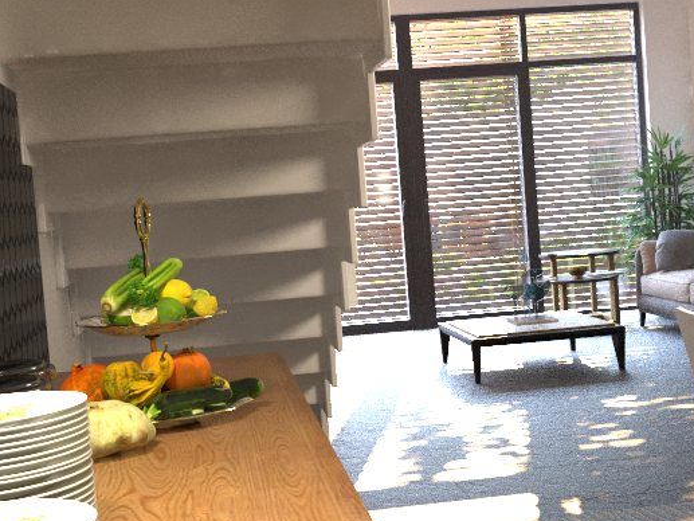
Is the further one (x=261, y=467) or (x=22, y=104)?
(x=22, y=104)

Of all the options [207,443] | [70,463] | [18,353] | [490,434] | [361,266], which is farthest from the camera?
[361,266]

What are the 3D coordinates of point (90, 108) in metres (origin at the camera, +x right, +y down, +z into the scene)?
(-0.63, -0.38, 2.96)

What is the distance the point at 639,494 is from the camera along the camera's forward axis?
15.6ft

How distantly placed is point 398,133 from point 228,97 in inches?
318

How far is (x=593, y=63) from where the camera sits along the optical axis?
11219 mm

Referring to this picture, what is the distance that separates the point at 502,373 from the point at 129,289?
6.15 meters

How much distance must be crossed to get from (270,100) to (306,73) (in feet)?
0.38

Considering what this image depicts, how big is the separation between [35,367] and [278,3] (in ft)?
4.05

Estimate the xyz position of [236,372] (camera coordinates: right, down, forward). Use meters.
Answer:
(-0.26, 0.27, 2.83)

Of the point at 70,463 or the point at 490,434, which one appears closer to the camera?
the point at 70,463

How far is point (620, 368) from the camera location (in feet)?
25.9

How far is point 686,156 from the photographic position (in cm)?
1024

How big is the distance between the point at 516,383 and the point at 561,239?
3.90 meters

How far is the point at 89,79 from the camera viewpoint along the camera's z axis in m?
2.95

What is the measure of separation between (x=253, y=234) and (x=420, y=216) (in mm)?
7522

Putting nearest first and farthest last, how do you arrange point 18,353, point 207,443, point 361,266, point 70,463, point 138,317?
point 70,463 < point 207,443 < point 138,317 < point 18,353 < point 361,266

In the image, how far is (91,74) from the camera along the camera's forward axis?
2954mm

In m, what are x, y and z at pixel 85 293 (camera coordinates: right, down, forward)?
(-0.84, 0.11, 3.84)

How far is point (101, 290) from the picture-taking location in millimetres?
3848

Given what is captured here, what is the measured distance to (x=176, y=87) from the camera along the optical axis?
2.98 m

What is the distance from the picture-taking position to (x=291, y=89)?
3015mm
